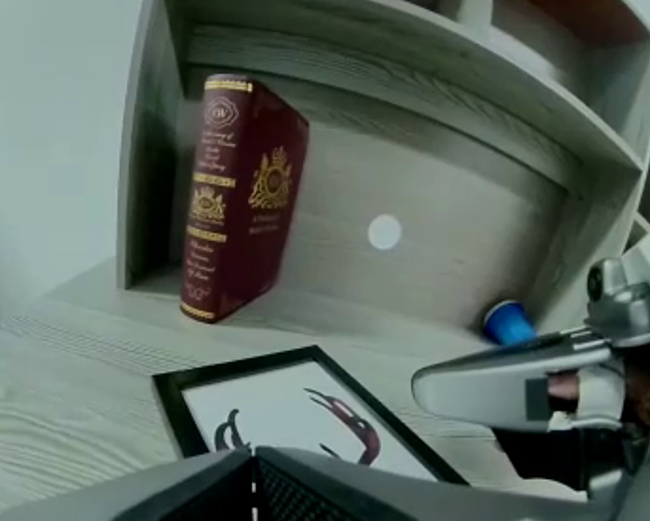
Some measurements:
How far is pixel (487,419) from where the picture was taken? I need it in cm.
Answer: I'd estimate 12.0 centimetres.
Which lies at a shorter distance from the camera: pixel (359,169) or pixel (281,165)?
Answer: Pixel (281,165) is the nearer one.
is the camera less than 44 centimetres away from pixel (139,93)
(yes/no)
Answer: yes
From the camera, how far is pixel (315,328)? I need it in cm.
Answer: The camera is 31.7 centimetres from pixel (315,328).
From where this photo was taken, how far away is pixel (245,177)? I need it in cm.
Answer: Roughly 24.1 centimetres from the viewpoint.
